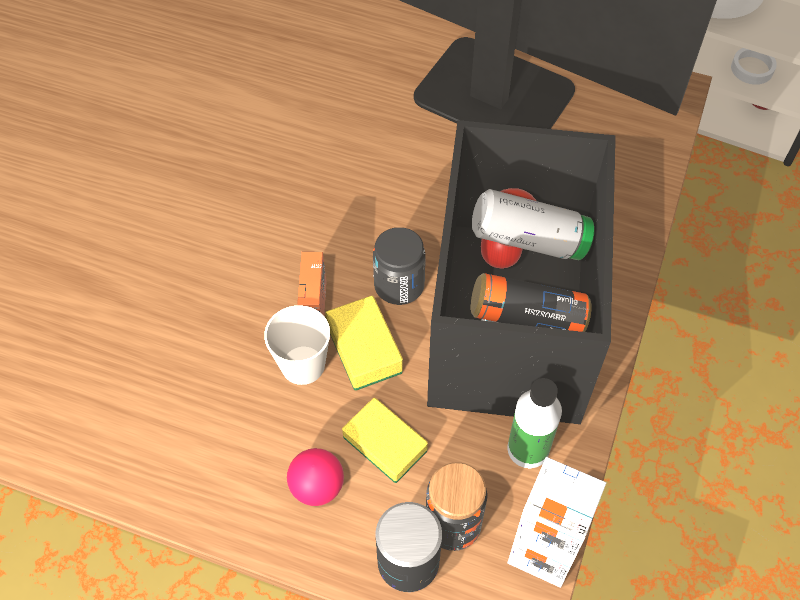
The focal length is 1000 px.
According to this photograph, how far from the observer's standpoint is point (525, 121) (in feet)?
5.062

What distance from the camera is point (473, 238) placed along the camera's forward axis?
1.437 metres

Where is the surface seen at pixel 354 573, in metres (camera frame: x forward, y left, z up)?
(1.188, 0.054, -0.326)

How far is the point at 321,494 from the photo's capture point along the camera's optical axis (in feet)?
3.888

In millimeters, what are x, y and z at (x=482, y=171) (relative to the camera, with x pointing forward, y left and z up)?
(1335, -111, 172)

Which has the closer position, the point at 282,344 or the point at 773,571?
the point at 282,344

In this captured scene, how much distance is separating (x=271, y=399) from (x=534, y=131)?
0.485 m

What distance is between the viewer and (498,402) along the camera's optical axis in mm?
1264

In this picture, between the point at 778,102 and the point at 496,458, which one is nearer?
the point at 496,458

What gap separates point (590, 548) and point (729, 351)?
531 mm

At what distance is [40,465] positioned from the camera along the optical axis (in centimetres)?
126.1

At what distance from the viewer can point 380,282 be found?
1.346 meters

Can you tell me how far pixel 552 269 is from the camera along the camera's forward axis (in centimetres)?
140.9

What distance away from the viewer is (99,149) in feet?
5.018

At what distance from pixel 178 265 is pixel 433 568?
0.576 m

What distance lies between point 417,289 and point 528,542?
40.1 centimetres

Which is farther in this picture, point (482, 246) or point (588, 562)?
point (588, 562)

